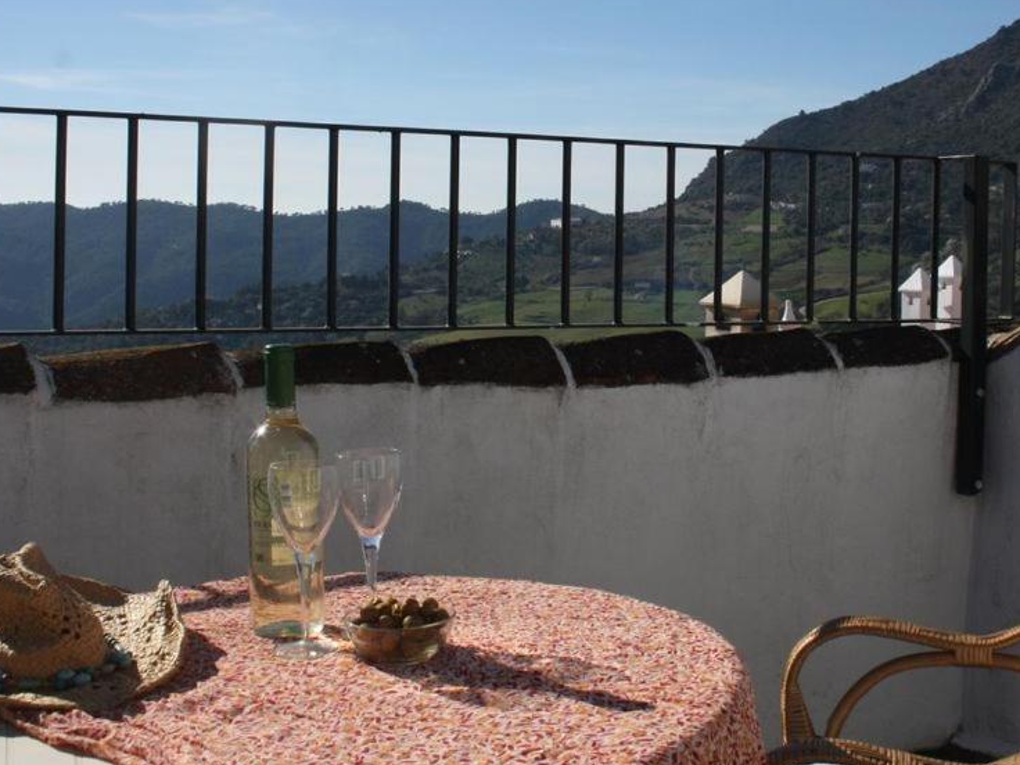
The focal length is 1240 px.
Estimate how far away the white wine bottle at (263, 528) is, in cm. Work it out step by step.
Endpoints: (282, 344), (280, 642)
Actual span ≈ 35.8 cm
Span in the image = √((282 − 280)² + (642 − 344)²) = 298 px
Distance from the camera = focal length × actual span / span in the image = 1240 × 35.8 / 298 = 149.0 cm
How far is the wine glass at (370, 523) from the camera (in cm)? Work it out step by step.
Endpoints: (373, 447), (373, 596)
Actual span ≈ 17.4 cm
Span in the image = 596 − 447 = 149 px
Distance from the camera = focal length × actual span / span in the image = 1240 × 17.4 / 149 = 144.8 cm
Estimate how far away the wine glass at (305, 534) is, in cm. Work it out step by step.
Endpoints: (301, 462), (312, 656)
Actual span ≈ 22.3 cm
Span in the image = √((312 − 301)² + (656 − 462)²) = 194 px
Distance from the camera = focal length × actual span / span in the image = 1240 × 22.3 / 194 = 142.5 cm
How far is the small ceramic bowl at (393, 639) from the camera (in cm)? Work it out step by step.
Endpoints: (348, 637), (450, 632)
Actual span ≈ 11.4 cm
Span in the image = √((450 − 348)² + (637 − 632)²) = 102 px
Distance from the camera = focal length × actual span / span in the image = 1240 × 11.4 / 102 = 138.6 cm
